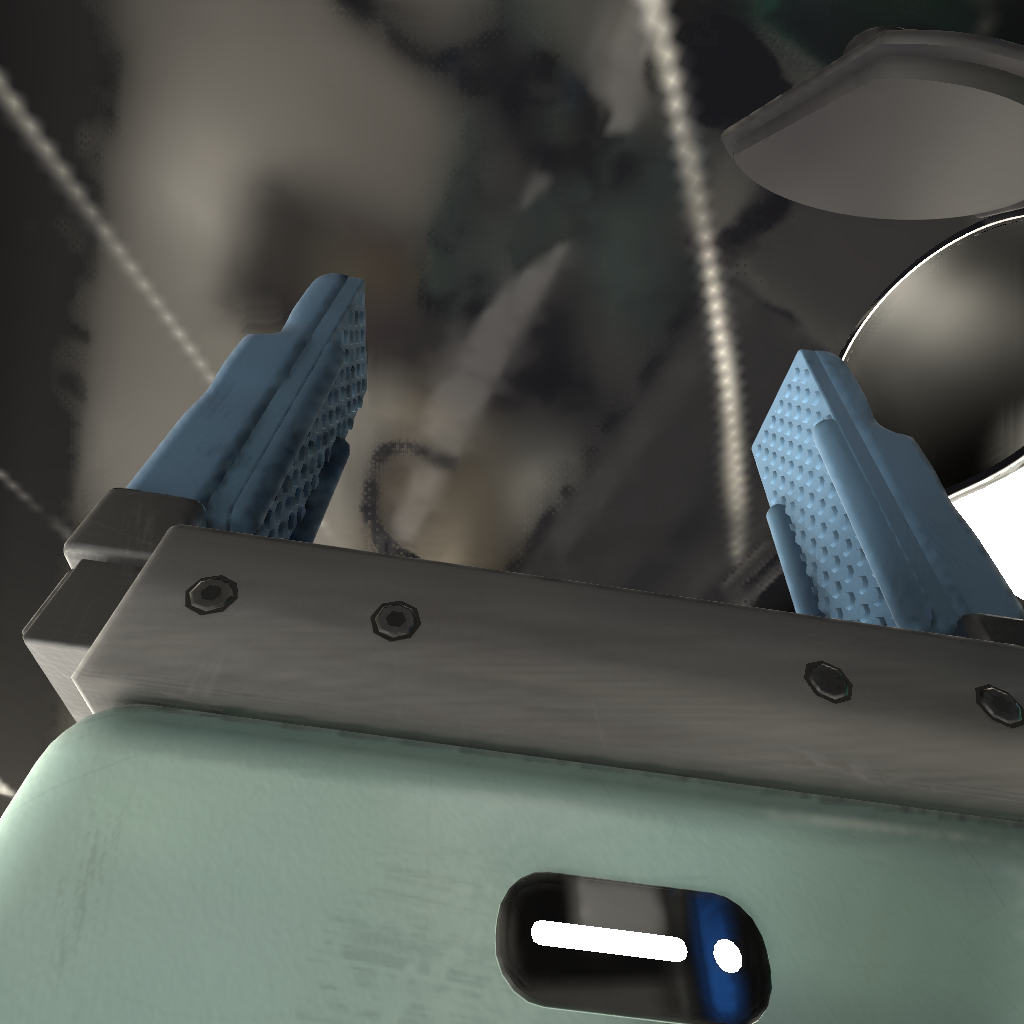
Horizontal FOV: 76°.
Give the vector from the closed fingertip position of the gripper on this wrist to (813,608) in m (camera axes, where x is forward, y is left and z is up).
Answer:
(-0.033, -0.040, -0.050)

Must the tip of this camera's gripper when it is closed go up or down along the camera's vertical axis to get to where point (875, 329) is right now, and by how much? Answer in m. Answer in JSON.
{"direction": "up", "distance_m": 0.053}

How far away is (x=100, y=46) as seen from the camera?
308mm

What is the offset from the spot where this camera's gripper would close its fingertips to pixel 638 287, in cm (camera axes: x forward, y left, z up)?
(23.8, -6.2, 10.1)

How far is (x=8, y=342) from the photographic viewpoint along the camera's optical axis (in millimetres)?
403

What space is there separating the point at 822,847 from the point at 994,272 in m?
0.325

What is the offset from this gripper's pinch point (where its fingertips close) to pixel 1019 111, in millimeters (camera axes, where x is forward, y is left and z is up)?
(33, -128, 79)

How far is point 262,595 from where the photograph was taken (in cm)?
6.3

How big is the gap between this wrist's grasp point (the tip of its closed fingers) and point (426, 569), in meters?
0.093

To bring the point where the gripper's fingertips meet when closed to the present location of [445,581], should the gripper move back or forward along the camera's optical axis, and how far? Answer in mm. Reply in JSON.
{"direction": "back", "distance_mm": 82}

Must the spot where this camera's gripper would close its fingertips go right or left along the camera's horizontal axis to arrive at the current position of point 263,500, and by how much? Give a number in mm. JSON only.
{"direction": "left", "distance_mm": 48}

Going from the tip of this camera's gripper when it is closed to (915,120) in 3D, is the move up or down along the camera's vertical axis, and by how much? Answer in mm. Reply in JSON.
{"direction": "up", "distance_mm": 87}

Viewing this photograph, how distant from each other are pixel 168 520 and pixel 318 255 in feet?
1.101

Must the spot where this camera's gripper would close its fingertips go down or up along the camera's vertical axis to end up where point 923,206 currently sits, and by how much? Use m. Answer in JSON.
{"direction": "up", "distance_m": 0.086}

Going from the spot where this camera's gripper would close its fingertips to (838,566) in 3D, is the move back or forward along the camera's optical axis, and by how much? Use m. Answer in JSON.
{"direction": "back", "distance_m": 0.036}

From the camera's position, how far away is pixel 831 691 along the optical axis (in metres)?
0.063

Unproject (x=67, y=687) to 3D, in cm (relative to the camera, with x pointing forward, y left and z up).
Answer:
(7.3, 5.0, -2.0)

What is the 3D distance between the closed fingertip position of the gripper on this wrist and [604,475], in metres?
0.331

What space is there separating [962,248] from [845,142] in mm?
92

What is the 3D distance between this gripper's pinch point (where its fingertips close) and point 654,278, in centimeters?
26.6
